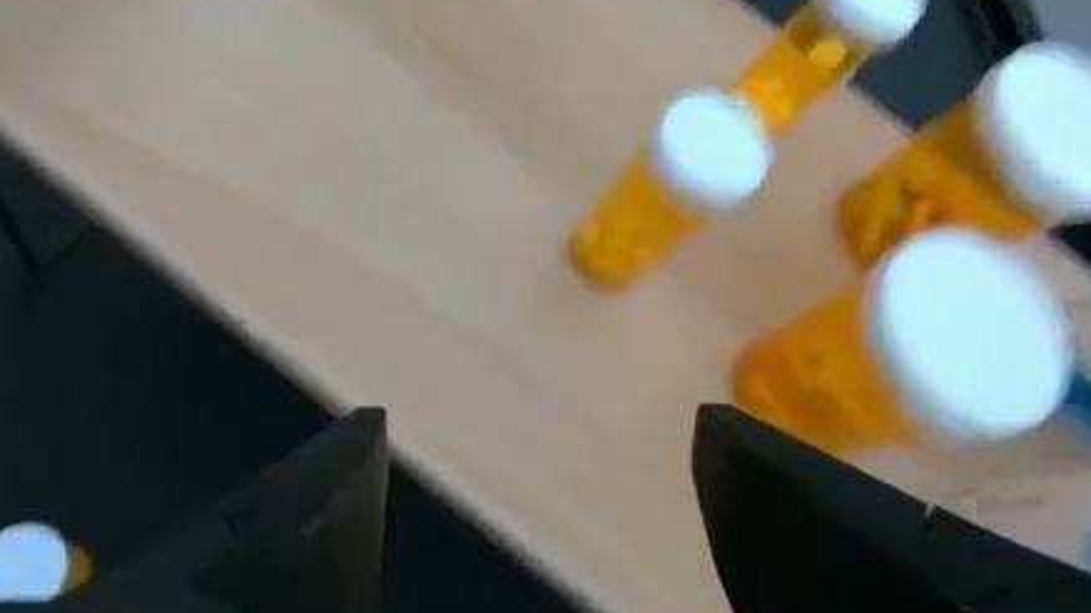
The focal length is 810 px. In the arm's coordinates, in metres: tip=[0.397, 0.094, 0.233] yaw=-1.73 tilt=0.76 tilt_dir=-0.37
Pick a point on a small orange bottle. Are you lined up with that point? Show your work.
Small orange bottle: at (698, 170)
Spot straight below the gripper: (429, 515)
Error right in the image ≈ 0.047 m
Error up in the image ≈ 0.065 m
Image right, in the arm's axes = (cos(yaw), sin(yaw)) = (cos(-1.73), sin(-1.73)) = (-0.159, -0.987)
Image up, in the arm's axes = (-sin(yaw), cos(yaw)) = (0.987, -0.159)
Move = error right * image right + error up * image up = 0.047 * (-0.159, -0.987) + 0.065 * (0.987, -0.159) = (0.057, -0.057) m
New position = tip + move = (0.397, 0.094) + (0.057, -0.057) = (0.454, 0.037) m
Length of the move = sqrt(0.057^2 + (-0.057)^2) = 0.081 m
Lined up (within 0.02 m)? 0.081 >= 0.02, so no
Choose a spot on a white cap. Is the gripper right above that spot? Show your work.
White cap: at (970, 335)
Spot straight below the gripper: (429, 515)
Error right in the image ≈ 0.103 m
Error up in the image ≈ 0.032 m
Image right, in the arm's axes = (cos(yaw), sin(yaw)) = (cos(-1.73), sin(-1.73)) = (-0.159, -0.987)
Image up, in the arm's axes = (-sin(yaw), cos(yaw)) = (0.987, -0.159)
Move = error right * image right + error up * image up = 0.103 * (-0.159, -0.987) + 0.032 * (0.987, -0.159) = (0.015, -0.107) m
New position = tip + move = (0.397, 0.094) + (0.015, -0.107) = (0.412, -0.013) m
Length of the move = sqrt(0.015^2 + (-0.107)^2) = 0.108 m
Lined up (within 0.02 m)? 0.108 >= 0.02, so no
